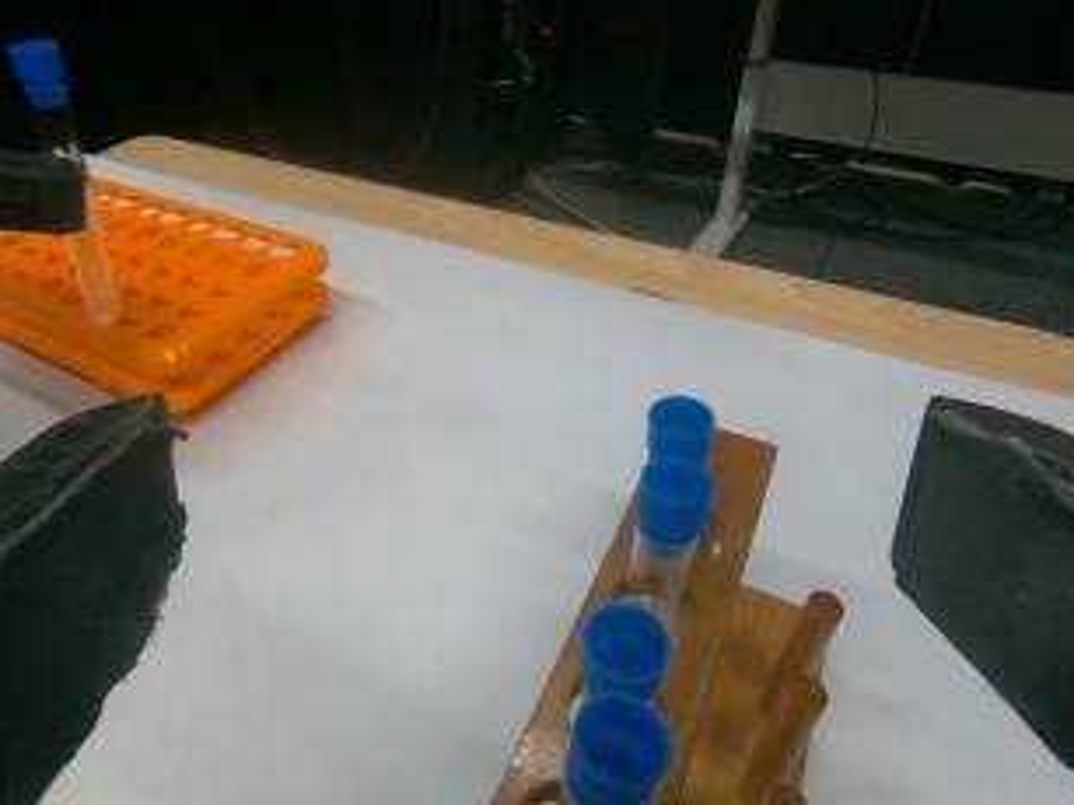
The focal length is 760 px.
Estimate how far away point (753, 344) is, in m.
0.417
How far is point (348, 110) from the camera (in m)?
1.660
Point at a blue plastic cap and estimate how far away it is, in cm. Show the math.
Pixel: (676, 484)
Edge pixels: (672, 552), (680, 461)
Apparent span = √((680 − 672)² + (552 − 461)²) = 91 px
Real span ≈ 2.1 cm
Distance = focal length × real span / apparent span = 760 × 2.1 / 91 = 17.5 cm
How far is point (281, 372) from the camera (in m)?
0.415
